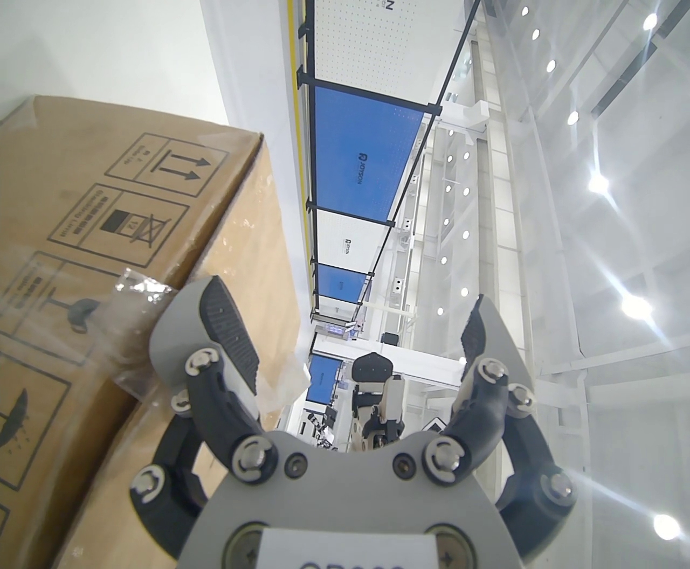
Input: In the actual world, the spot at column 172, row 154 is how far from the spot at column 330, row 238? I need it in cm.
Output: ~369.0 cm
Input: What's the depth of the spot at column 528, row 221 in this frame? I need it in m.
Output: Estimated at 7.324 m.
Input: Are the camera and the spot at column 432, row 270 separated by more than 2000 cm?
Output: No.
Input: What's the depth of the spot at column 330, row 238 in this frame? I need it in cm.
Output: The camera is 375.8 cm from the spot at column 330, row 238.
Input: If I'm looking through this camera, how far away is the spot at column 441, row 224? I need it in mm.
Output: Looks like 8879 mm.
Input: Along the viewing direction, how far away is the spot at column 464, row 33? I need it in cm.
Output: About 153.7 cm from the camera.
